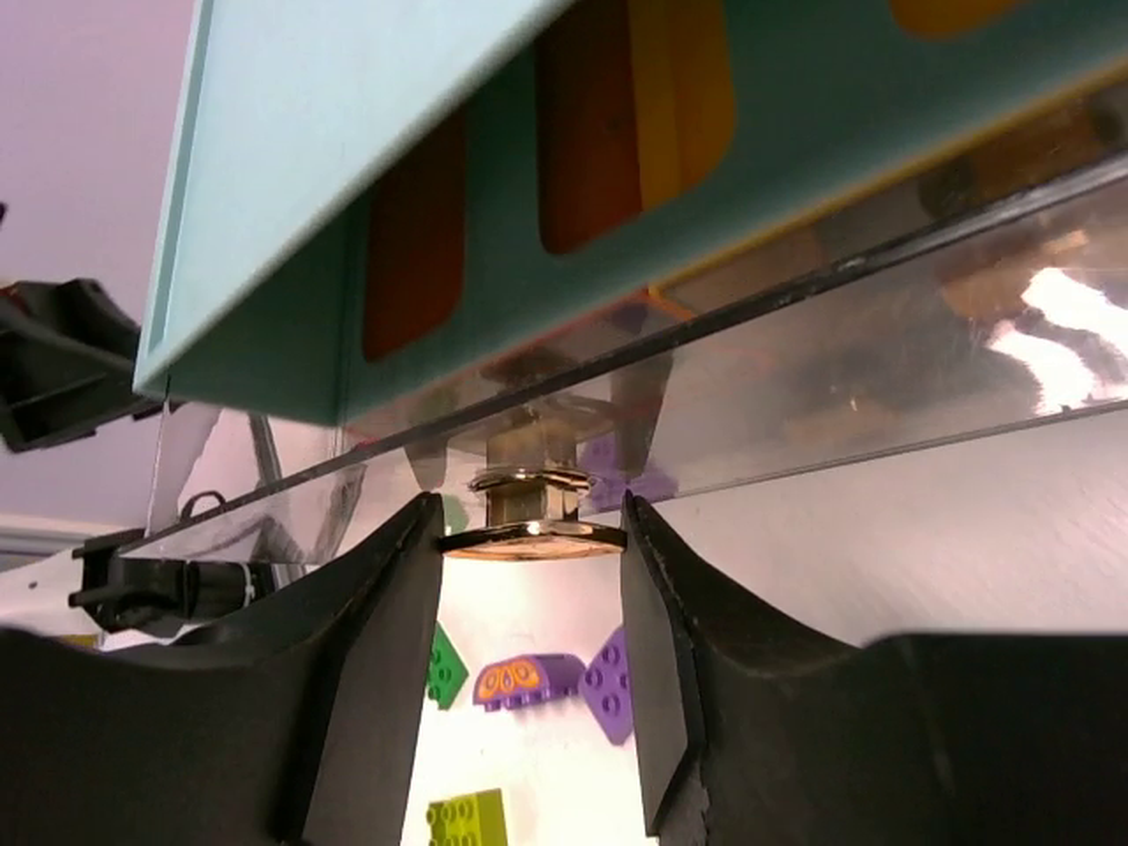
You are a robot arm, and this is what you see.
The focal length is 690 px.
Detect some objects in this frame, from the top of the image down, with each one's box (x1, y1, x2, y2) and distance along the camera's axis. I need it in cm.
- teal storage box: [136, 0, 1128, 435], 30.2 cm
- purple toy block: [580, 627, 633, 746], 33.8 cm
- purple toy block: [474, 654, 583, 712], 36.1 cm

